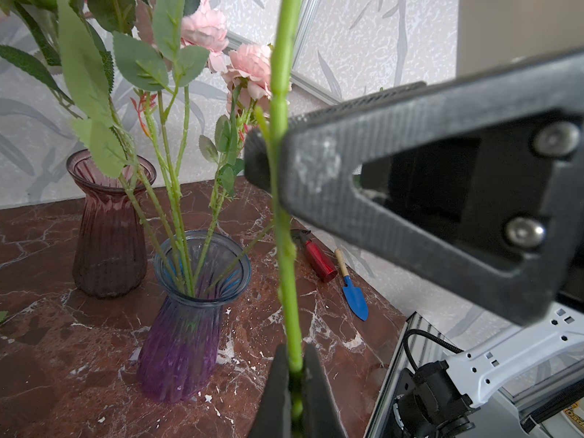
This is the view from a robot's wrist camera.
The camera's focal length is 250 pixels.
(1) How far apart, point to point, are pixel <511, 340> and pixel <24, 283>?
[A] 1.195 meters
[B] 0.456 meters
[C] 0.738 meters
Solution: [C] 0.738 meters
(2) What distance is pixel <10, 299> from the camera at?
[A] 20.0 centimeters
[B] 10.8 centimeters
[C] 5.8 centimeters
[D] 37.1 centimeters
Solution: [D] 37.1 centimeters
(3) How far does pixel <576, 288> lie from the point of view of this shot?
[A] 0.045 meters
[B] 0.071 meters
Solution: [B] 0.071 meters
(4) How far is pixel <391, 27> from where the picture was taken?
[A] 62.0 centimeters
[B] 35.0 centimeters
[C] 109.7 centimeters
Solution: [A] 62.0 centimeters
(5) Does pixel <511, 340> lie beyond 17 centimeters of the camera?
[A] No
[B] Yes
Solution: [B] Yes
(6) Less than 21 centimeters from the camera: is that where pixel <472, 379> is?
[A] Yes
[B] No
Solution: [B] No
